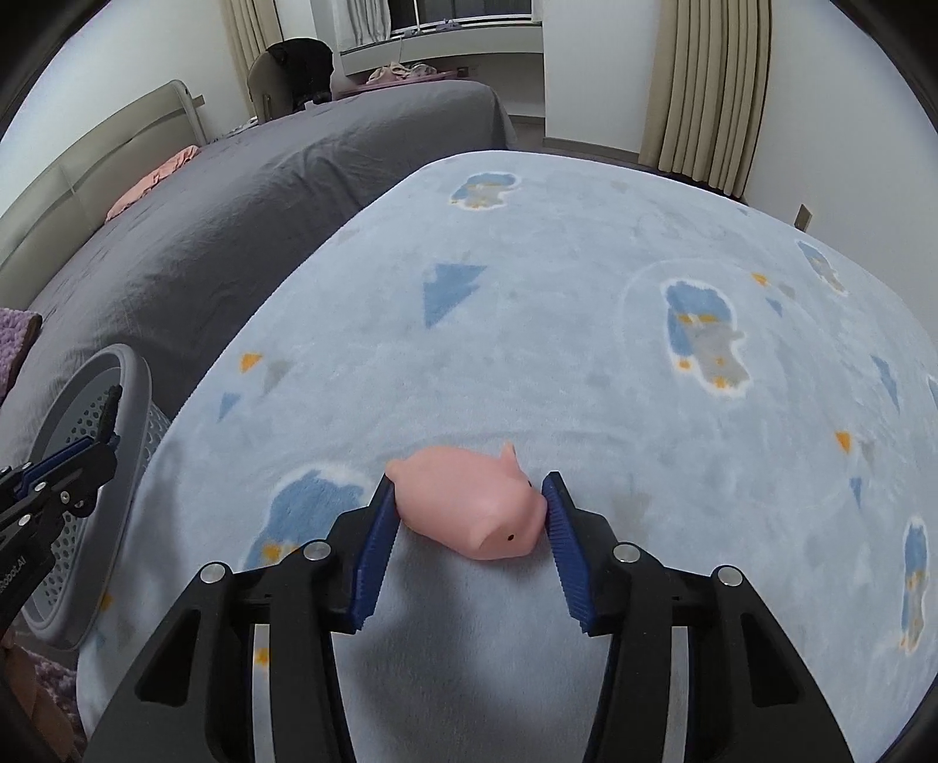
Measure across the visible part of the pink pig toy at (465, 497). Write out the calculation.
Physical size ≈ 3.2 cm
Edge pixels: (464, 449), (468, 557)
Size in pixels = √((468 - 464)² + (557 - 449)²) = 108 px
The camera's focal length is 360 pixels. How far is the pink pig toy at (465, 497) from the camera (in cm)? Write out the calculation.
Depth = focal length × physical size / size in pixels = 360 × 3.2 / 108 = 10.7 cm
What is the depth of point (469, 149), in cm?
77.1
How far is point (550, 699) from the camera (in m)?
0.084
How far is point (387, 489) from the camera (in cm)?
10.5
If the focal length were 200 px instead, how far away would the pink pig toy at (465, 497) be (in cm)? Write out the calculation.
Depth = focal length × physical size / size in pixels = 200 × 3.2 / 108 = 5.9 cm
